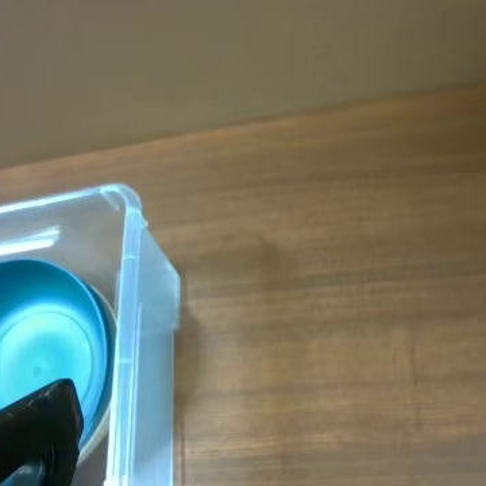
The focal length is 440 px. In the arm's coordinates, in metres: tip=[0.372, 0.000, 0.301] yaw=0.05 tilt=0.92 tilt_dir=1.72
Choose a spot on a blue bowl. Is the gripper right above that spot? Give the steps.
Blue bowl: pixel (15, 332)
Spot straight below the gripper: (349, 455)
Error right in the picture: about -0.322 m
Error up in the picture: about 0.104 m
Picture right, in the arm's axes = (cos(yaw), sin(yaw)) = (cos(0.05), sin(0.05)) = (0.999, 0.050)
Picture up, in the arm's axes = (-sin(yaw), cos(yaw)) = (-0.050, 0.999)
Move = error right * picture right + error up * picture up = -0.322 * (0.999, 0.050) + 0.104 * (-0.050, 0.999) = (-0.327, 0.088) m
Goal = tip + move = (0.372, 0.000) + (-0.327, 0.088) = (0.045, 0.088) m
Length of the move = sqrt((-0.327)^2 + 0.088^2) = 0.339 m
Lined up (within 0.02 m)? 0.339 >= 0.02, so no
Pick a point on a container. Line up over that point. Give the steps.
Container: pixel (78, 228)
Spot straight below the gripper: (349, 455)
Error right in the picture: about -0.226 m
Error up in the picture: about 0.173 m
Picture right, in the arm's axes = (cos(yaw), sin(yaw)) = (cos(0.05), sin(0.05)) = (0.999, 0.050)
Picture up, in the arm's axes = (-sin(yaw), cos(yaw)) = (-0.050, 0.999)
Move = error right * picture right + error up * picture up = -0.226 * (0.999, 0.050) + 0.173 * (-0.050, 0.999) = (-0.234, 0.162) m
Goal = tip + move = (0.372, 0.000) + (-0.234, 0.162) = (0.138, 0.162) m
Length of the move = sqrt((-0.234)^2 + 0.162^2) = 0.285 m
Lined up before the move (within 0.02 m)? 0.285 >= 0.02, so no
